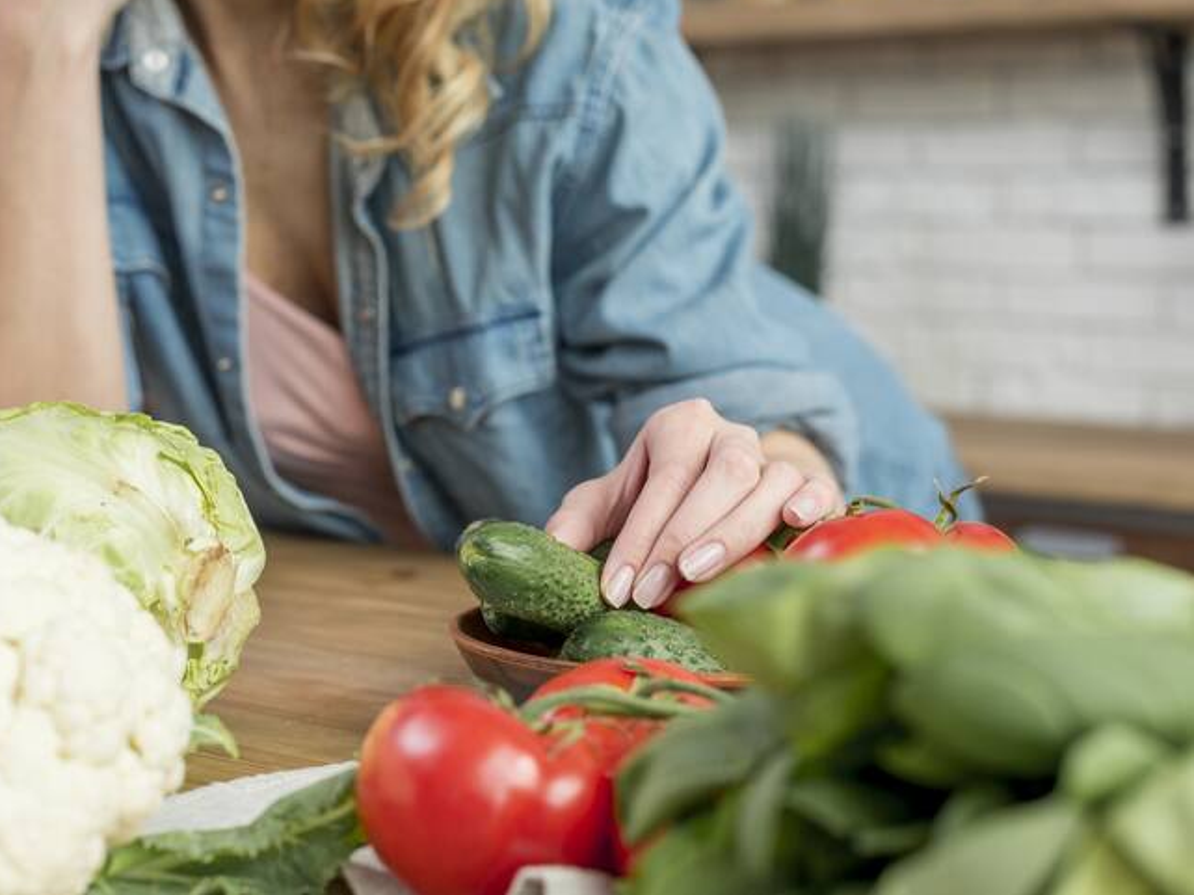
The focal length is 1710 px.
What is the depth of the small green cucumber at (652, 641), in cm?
82.4
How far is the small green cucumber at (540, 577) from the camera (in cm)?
86.5
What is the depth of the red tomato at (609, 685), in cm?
66.3
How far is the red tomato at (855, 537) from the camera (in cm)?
74.8
